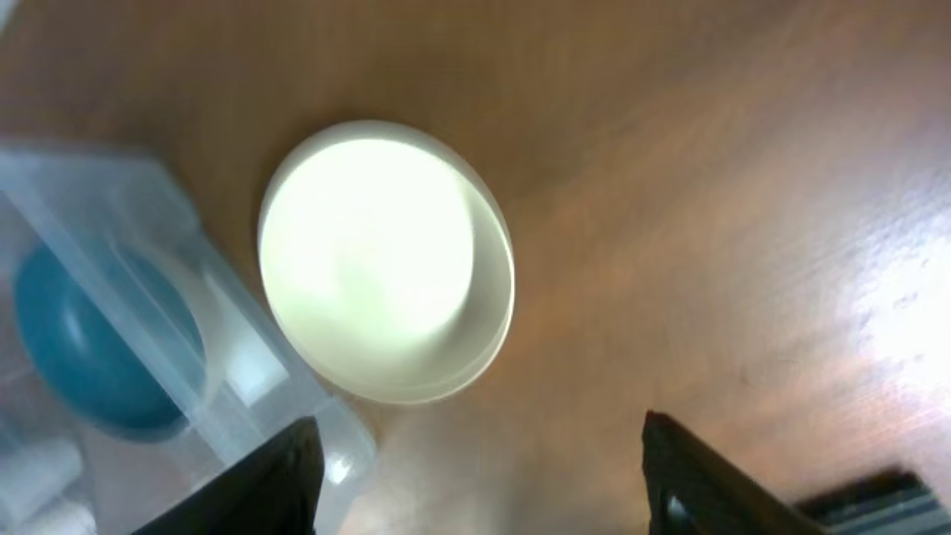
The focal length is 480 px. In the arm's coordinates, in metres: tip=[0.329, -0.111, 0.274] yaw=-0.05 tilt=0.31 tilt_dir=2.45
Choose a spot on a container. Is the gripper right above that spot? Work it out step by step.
Container: pixel (94, 201)
Where the gripper would land: (567, 223)
Offset right in the image ~ -0.339 m
Offset up in the image ~ 0.016 m
Image right, in the arm's axes = (cos(yaw), sin(yaw)) = (cos(-0.05), sin(-0.05)) = (0.999, -0.050)
Image up, in the arm's axes = (-sin(yaw), cos(yaw)) = (0.050, 0.999)
Move = offset right * image right + offset up * image up = -0.339 * (0.999, -0.050) + 0.016 * (0.050, 0.999) = (-0.338, 0.033) m
Target = tip + move = (0.329, -0.111) + (-0.338, 0.033) = (-0.009, -0.078) m
Distance to move = sqrt((-0.338)**2 + 0.033**2) = 0.340 m
Lined up (within 0.02 m)? 0.340 >= 0.02, so no
